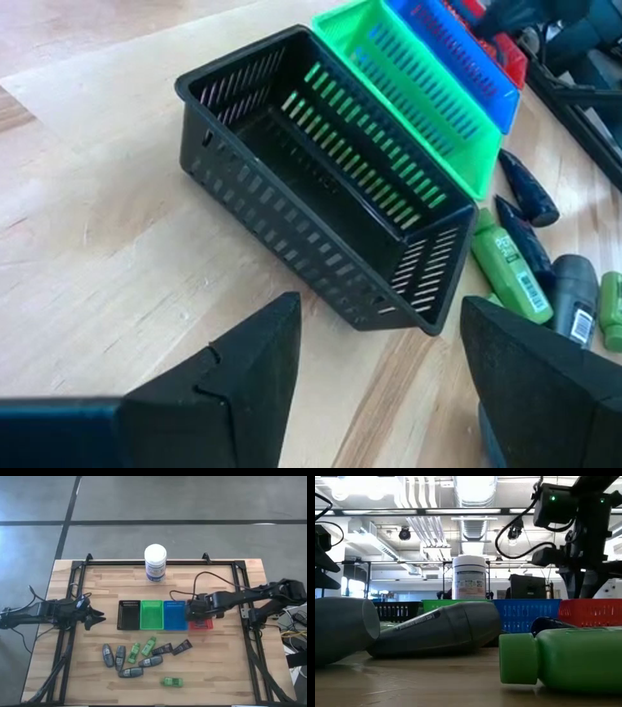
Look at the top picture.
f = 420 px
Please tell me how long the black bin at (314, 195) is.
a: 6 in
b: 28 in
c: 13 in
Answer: a: 6 in
